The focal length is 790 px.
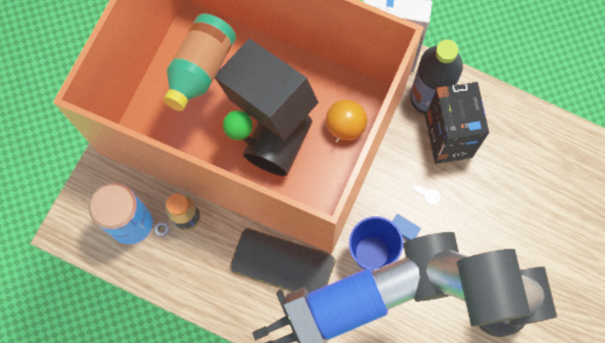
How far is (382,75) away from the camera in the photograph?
126.2cm

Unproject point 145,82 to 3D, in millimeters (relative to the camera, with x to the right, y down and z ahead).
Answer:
(-251, -141, 1292)

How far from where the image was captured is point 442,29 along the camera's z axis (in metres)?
2.316

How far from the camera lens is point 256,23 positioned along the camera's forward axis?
4.241 ft

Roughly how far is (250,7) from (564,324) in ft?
2.264

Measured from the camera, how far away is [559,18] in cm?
232.1

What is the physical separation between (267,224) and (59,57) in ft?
4.357

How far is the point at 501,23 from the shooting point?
2.319 metres

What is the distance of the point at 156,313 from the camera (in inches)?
82.76

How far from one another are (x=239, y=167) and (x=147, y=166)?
145 millimetres

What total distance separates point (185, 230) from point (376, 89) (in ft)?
1.241

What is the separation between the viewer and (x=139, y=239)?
1.207 metres

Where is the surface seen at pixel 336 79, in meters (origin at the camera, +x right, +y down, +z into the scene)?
(0.055, -0.150, 1.289)

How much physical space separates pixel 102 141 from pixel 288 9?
0.335 meters

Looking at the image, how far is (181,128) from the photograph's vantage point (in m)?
1.270

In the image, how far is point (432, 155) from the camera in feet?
4.113

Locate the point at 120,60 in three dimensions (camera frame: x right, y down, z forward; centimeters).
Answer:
(-26.5, -16.1, 118.2)
